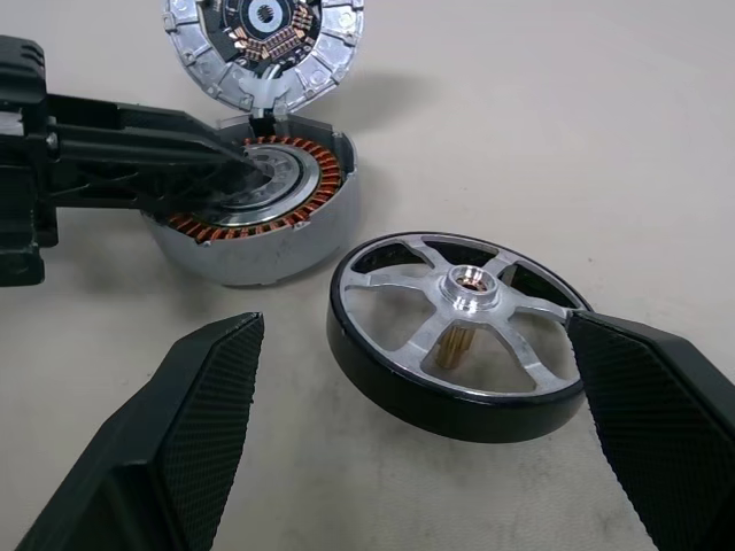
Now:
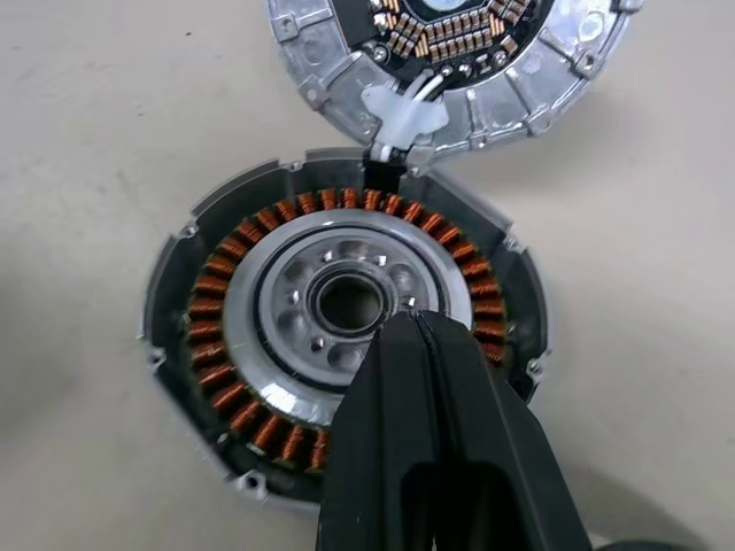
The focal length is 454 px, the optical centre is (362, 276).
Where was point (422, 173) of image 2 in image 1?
[284, 119]
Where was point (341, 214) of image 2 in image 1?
[244, 147]
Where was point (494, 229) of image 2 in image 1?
[327, 132]
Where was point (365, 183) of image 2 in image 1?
[255, 133]
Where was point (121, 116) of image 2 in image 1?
hidden
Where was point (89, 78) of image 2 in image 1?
hidden
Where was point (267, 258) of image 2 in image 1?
hidden
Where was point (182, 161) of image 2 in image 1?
hidden
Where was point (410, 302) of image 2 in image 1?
[286, 173]
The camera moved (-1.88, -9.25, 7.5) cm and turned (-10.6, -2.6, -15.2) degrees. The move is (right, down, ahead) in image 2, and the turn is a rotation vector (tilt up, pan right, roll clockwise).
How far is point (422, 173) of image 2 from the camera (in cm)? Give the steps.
In image 1: (284, 119)
Lens distortion: small
With the camera's turn undone = (284, 119) rotated by (10.6, 2.6, 15.2) degrees = (358, 5)
Shift in y = 5 - 173 = -168 px
Pixels from centre = 5 - 276 = -271 px
Depth = (focal length × move down - pixels from centre × move ahead) / shift = (454 × (-9.25) - (-271) × 7.5) / (-168) = (-4199.5 - (-2032.5)) / (-168) = -2167 / (-168) = 12.9 cm
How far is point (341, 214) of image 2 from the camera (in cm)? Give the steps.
In image 1: (244, 147)
Lens distortion: small
With the camera's turn undone = (244, 147) rotated by (10.6, 2.6, 15.2) degrees = (309, 26)
Shift in y = 26 - 214 = -188 px
Pixels from centre = 26 - 276 = -250 px
Depth = (focal length × move down - pixels from centre × move ahead) / shift = (454 × (-9.25) - (-250) × 7.5) / (-188) = (-4199.5 - (-1875)) / (-188) = -2324.5 / (-188) = 12.4 cm
